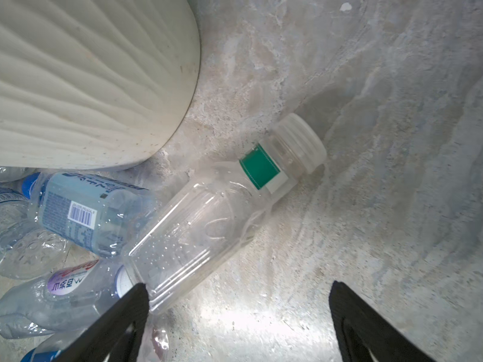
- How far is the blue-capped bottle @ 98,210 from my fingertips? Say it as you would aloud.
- Thirteen centimetres.
